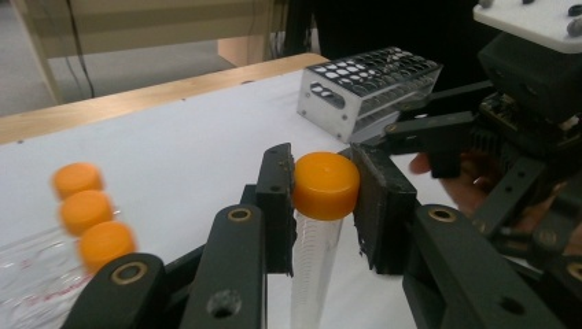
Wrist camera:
Query: How far is the orange cap near (326, 180) from where the picture was taken (mm)? A rough figure will do. Use a full sentence.
Result: Seen from the camera, the orange cap near (326, 180) lies at a depth of 85 mm.
Query: Depth-wise, which is further back, the surface at (161, 236) or the surface at (553, 59)? Use a full sentence.
Result: In terms of distance to the camera, between the surface at (161, 236) and the surface at (553, 59) the larger belongs to the surface at (161, 236).
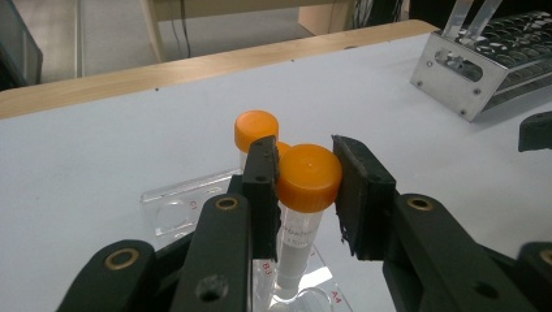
Query: How far is the tube near (300, 215) from where the picture was taken (mm)? A rough figure will do. Use a full sentence.
Result: Seen from the camera, the tube near (300, 215) lies at a depth of 96 mm.
Query: Depth-wise, which is further back, the surface at (431, 130) or the surface at (359, 14)? Use a full sentence.
Result: In terms of distance to the camera, between the surface at (431, 130) and the surface at (359, 14) the larger belongs to the surface at (359, 14).
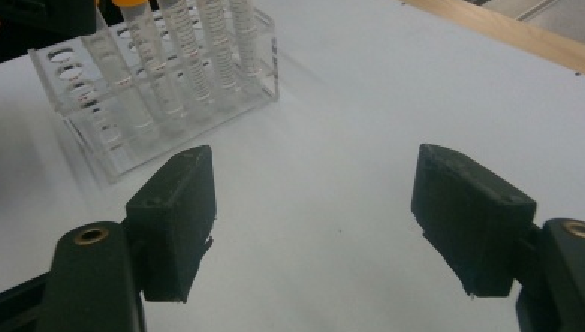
Query: How far is the surface at (365, 118) from where the picture was taken (mm)? A rough figure will do. Use a full sentence.
Result: Seen from the camera, the surface at (365, 118) lies at a depth of 275 mm.
Query: Depth-wise, which is further back, the surface at (199, 80) or the surface at (558, 263)? Use a full sentence.
Result: In terms of distance to the camera, between the surface at (199, 80) and the surface at (558, 263) the larger belongs to the surface at (199, 80).
